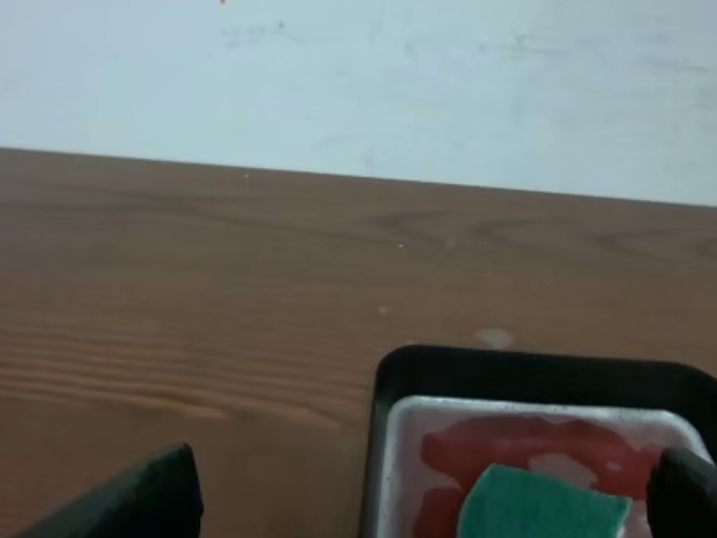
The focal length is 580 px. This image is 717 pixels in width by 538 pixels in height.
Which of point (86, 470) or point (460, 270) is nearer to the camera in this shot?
point (86, 470)

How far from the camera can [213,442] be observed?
0.313 m

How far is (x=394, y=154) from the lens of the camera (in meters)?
0.597

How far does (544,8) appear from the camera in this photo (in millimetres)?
511

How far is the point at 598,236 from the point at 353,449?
0.334 meters

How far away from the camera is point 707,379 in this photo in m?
0.289

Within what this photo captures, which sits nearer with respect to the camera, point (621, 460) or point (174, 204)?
point (621, 460)

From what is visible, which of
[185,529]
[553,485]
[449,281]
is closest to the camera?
[185,529]

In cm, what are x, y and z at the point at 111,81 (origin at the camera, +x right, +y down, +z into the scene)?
(-24.3, -18.7, 60.9)

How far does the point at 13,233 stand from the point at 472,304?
0.374 meters

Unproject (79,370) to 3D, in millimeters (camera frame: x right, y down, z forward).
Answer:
(-162, 60, 360)

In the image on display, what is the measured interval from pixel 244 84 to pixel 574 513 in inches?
19.44

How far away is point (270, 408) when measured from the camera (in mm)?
333

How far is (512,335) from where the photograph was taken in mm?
392

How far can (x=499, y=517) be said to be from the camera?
0.779 feet

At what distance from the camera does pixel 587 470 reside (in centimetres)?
28.3

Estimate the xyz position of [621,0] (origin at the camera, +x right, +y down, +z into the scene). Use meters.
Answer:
(0.238, -0.243, 0.499)

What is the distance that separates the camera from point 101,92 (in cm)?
61.7

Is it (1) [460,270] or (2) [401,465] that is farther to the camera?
(1) [460,270]

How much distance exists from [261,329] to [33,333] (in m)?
0.141

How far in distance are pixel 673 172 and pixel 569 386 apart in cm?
37.1

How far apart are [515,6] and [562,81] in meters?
0.083

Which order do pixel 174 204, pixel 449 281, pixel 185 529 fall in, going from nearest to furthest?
1. pixel 185 529
2. pixel 449 281
3. pixel 174 204
